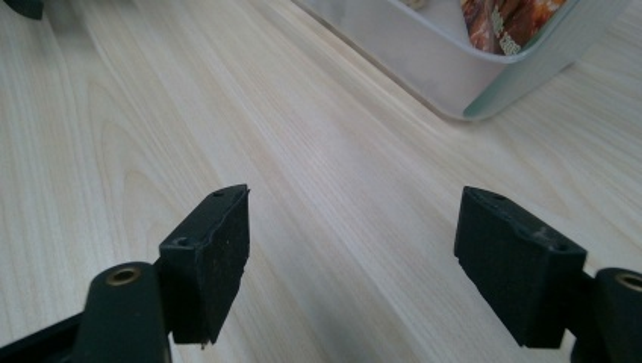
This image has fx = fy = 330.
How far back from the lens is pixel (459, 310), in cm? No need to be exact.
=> The depth is 14 centimetres.
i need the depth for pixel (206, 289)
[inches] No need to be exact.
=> Pixel (206, 289) sits about 3 inches away.
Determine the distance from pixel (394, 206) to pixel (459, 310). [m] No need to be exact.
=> 0.05 metres
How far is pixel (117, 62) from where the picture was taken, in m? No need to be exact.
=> I'd estimate 0.22 metres.
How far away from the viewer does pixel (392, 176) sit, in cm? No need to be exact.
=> Pixel (392, 176) sits about 17 centimetres away.
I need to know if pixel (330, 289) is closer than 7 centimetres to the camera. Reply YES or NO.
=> NO.
